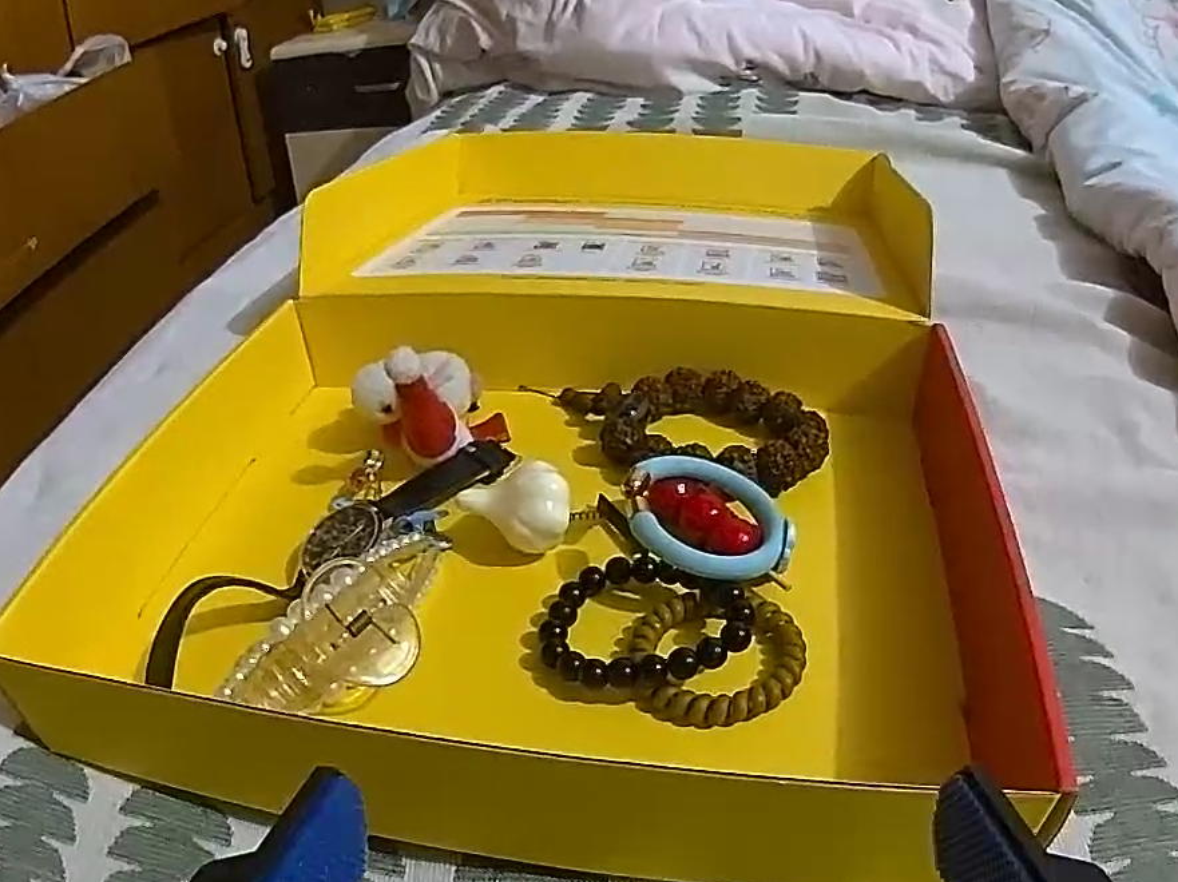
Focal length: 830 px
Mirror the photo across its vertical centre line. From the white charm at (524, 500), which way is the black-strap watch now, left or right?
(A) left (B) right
B
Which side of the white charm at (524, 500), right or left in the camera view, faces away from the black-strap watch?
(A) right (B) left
A
